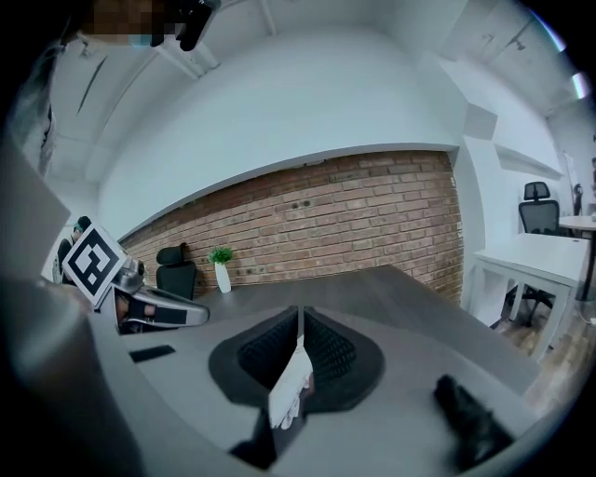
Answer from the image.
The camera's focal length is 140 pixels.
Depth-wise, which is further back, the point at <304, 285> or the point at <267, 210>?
point at <267, 210>

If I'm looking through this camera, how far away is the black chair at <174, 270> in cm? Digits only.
88

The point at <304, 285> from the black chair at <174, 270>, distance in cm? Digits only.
103

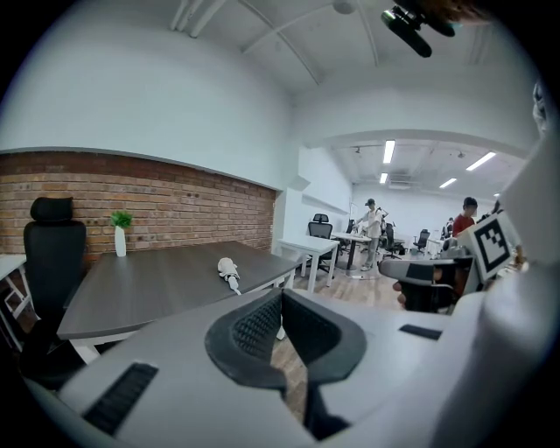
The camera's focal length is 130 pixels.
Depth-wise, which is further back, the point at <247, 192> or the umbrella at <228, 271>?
point at <247, 192>

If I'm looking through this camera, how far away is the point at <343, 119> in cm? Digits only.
140

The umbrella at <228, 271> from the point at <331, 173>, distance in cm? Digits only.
375

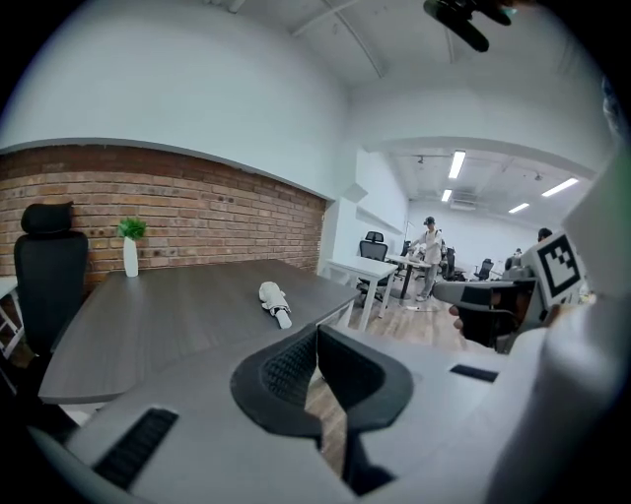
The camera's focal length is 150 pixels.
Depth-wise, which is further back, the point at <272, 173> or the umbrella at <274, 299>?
point at <272, 173>

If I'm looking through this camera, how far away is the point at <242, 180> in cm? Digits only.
96

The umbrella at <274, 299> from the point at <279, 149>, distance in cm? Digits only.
109

